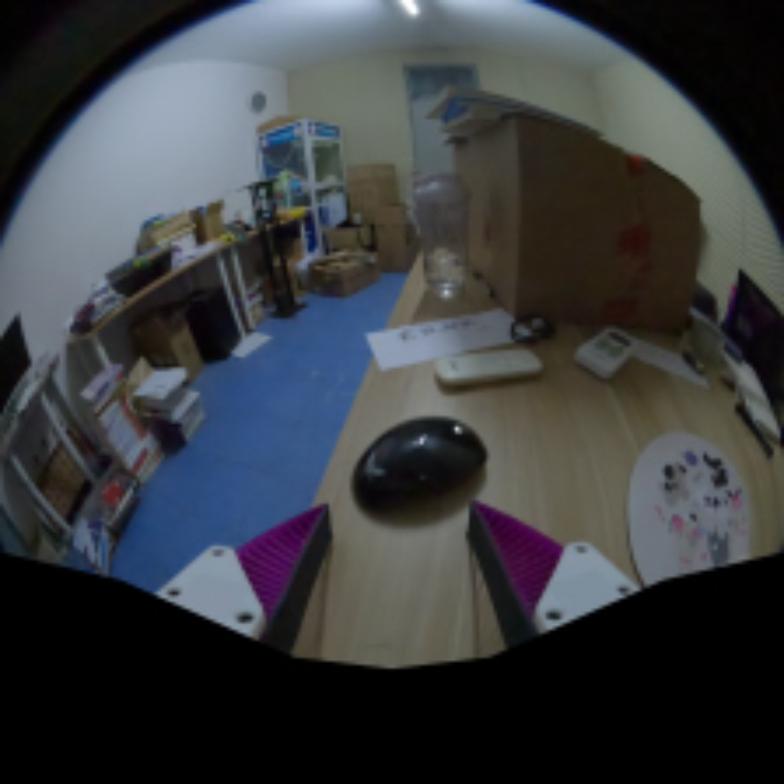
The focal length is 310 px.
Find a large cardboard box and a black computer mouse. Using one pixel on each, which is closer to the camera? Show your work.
Large cardboard box: at (579, 211), depth ≈ 30.1 cm
Black computer mouse: at (421, 463), depth ≈ 20.9 cm
Comparison: 20.9 < 30.1
Closer: black computer mouse
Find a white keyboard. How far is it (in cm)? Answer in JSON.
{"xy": [488, 365], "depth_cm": 32.0}
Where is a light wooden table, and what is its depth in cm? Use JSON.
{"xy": [561, 439], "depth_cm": 24.6}
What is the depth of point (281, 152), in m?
2.337
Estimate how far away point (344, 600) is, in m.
0.159
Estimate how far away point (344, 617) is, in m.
0.148
